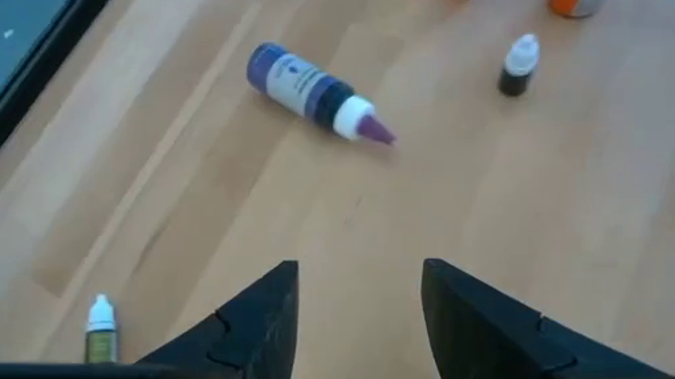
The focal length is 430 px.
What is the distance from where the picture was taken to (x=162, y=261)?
0.974 ft

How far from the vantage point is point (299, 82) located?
0.29 meters

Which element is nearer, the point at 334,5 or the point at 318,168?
the point at 318,168

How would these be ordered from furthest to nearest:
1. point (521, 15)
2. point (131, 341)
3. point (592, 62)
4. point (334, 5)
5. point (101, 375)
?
point (334, 5) > point (521, 15) > point (592, 62) > point (131, 341) > point (101, 375)

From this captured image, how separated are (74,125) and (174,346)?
1.200 ft

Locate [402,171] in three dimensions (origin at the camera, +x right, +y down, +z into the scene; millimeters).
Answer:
(43, -12, 295)

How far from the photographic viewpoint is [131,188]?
1.061ft

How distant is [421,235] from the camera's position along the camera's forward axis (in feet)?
0.91

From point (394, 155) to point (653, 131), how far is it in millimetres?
159

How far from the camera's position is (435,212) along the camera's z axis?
0.922 ft

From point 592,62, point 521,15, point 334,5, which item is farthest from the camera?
point 334,5

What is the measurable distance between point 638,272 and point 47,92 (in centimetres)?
47.2

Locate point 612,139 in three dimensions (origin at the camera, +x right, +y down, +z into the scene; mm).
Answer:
(172, -31, 282)

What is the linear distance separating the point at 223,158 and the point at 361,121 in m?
0.11

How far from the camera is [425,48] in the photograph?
0.33 meters

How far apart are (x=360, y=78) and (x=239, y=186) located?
4.75 inches

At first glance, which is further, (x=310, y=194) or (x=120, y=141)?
(x=120, y=141)

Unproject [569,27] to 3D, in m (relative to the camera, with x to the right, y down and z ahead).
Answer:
(0.163, -0.115, 0.316)

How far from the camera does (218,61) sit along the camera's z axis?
0.36m

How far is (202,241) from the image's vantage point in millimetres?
298

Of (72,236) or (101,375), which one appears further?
(72,236)

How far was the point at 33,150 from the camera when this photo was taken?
13.87 inches

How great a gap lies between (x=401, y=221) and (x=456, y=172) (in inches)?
1.95
